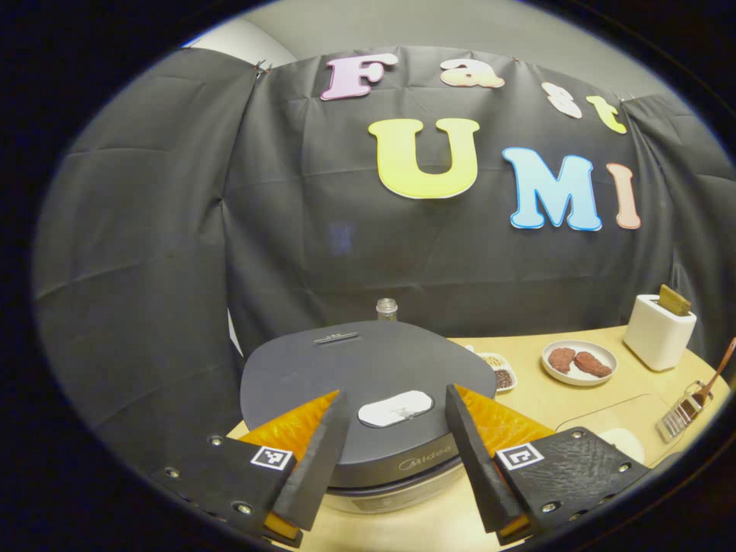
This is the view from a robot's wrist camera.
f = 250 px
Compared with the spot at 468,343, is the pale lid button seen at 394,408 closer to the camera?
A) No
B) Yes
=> B)
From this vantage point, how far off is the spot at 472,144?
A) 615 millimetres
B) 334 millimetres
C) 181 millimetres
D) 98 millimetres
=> A)
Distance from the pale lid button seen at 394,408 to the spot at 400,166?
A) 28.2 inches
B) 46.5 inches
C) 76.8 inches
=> A)
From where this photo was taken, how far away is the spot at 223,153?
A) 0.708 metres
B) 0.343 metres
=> A)
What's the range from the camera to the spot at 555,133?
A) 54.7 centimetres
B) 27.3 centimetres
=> A)
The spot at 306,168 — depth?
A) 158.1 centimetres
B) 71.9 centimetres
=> B)
